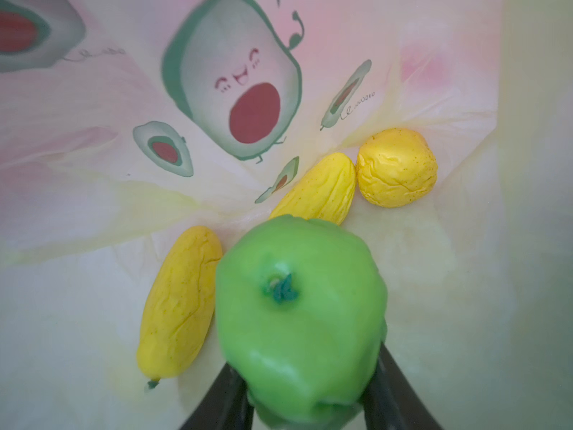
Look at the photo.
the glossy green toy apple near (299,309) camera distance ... 7 centimeters.
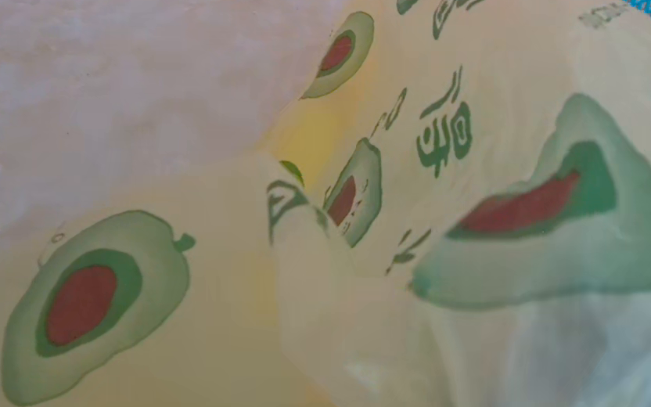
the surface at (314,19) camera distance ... 41 centimeters.
